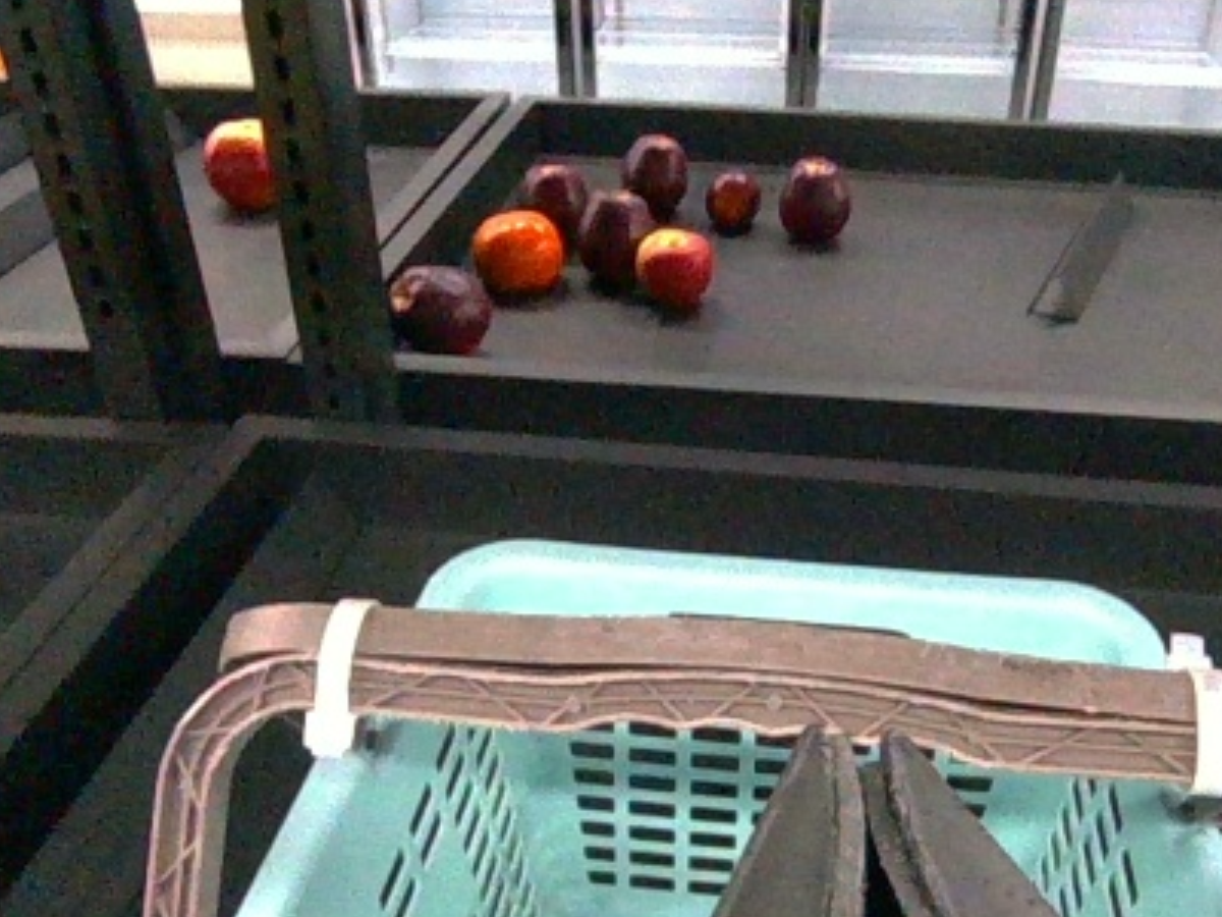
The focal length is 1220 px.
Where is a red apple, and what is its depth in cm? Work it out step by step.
Location: (676, 261)
Edge pixels: (675, 230), (675, 310)
Size in the image = 310 - 230 = 80 px
Physical size ≈ 7.5 cm
Depth = focal length · physical size / size in the image = 1220 · 7.5 / 80 = 114.4 cm
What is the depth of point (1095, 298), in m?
1.230
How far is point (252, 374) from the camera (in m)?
0.913
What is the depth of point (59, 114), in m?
0.740
